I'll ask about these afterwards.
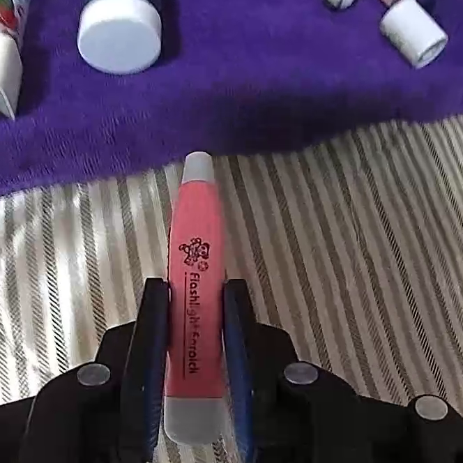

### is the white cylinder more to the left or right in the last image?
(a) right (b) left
(a)

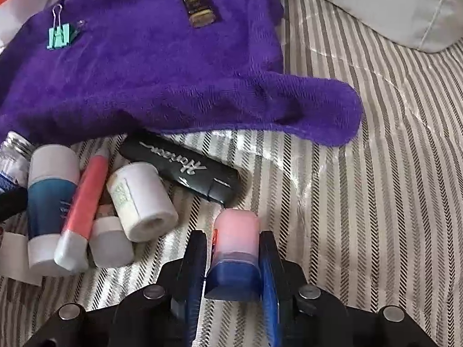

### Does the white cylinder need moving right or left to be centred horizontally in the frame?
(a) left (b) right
(b)

